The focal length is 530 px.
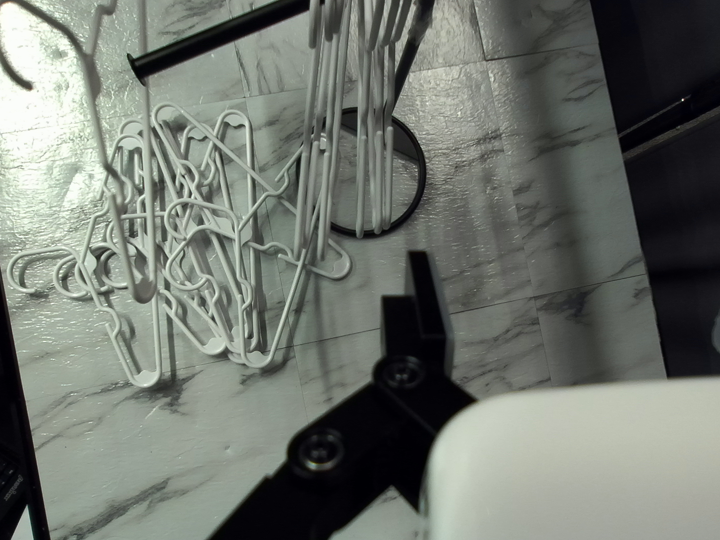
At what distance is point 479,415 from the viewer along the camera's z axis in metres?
0.075

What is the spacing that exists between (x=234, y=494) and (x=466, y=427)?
24.11 inches

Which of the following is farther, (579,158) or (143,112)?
(579,158)

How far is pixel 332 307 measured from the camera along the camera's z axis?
642 mm

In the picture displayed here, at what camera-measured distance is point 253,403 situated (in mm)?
623

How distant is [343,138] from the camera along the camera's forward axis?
0.662 m

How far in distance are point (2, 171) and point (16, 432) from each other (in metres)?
0.300

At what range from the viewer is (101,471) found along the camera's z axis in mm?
599

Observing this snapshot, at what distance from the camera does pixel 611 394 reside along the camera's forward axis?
0.076 metres

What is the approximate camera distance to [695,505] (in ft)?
0.198

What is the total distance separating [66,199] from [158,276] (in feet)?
0.448

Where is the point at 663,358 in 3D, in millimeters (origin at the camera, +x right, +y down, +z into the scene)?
(390, 114, 684)

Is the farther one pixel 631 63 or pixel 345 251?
pixel 631 63

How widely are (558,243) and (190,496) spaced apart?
0.542 metres

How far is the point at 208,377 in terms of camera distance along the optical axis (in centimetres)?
62.0

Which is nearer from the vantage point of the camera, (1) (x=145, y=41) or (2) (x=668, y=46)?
(1) (x=145, y=41)

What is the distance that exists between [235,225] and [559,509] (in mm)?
598

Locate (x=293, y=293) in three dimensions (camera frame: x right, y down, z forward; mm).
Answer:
(-79, 28, 632)

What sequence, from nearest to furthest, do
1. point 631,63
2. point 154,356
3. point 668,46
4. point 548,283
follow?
point 154,356, point 548,283, point 668,46, point 631,63

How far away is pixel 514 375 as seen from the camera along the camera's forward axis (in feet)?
2.170

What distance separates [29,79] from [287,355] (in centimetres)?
43.9

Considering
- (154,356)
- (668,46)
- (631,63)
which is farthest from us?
(631,63)

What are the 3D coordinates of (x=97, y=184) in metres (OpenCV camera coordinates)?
(-0.306, -0.100, 0.618)
